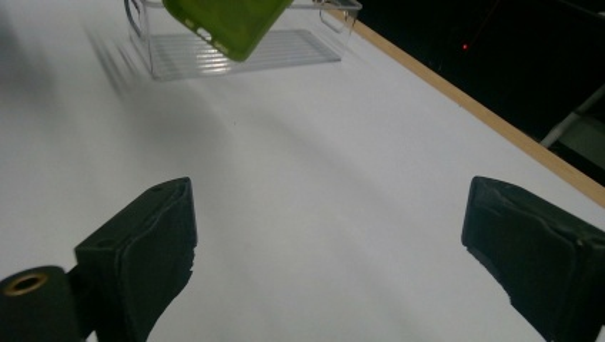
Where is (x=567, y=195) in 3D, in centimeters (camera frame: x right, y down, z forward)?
(28.5, 2.7, 33.0)

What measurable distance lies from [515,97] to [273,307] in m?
1.698

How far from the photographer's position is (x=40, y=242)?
17.4 cm

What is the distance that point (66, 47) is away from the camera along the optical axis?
306mm

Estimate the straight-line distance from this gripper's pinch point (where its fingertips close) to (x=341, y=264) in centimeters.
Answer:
11.5

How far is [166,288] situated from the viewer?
0.238 ft

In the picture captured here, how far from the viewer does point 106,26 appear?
35.2 centimetres

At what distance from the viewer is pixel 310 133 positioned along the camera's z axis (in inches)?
11.93

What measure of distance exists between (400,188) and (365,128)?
0.273ft

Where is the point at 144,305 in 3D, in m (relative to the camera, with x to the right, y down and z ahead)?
(-0.033, 0.028, 0.064)

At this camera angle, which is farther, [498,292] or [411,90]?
[411,90]

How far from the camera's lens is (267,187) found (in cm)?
24.2

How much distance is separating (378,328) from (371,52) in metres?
0.412

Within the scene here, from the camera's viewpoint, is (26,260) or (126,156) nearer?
(26,260)

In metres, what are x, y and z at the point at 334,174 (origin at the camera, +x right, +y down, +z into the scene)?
(0.028, 0.003, 0.271)

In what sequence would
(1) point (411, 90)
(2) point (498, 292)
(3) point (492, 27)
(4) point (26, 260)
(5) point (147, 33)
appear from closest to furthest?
(4) point (26, 260) < (2) point (498, 292) < (5) point (147, 33) < (1) point (411, 90) < (3) point (492, 27)

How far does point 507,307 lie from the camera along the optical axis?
0.217m

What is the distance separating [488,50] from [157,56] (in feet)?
5.681

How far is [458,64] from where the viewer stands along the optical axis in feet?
5.770

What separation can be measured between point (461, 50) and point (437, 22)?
0.309 metres

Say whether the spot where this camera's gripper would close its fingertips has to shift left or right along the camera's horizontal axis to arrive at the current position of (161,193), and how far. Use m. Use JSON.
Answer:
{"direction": "left", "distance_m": 0.045}

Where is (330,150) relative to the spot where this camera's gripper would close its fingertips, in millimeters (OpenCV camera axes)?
(18, -26, 180)

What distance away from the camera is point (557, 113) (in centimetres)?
133.0

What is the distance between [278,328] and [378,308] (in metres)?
0.065

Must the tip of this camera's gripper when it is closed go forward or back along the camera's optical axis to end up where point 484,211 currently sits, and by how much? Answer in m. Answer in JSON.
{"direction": "back", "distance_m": 0.028}

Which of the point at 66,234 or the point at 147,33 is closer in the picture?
the point at 66,234

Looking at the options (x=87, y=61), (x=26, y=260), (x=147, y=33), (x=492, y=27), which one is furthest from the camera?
(x=492, y=27)
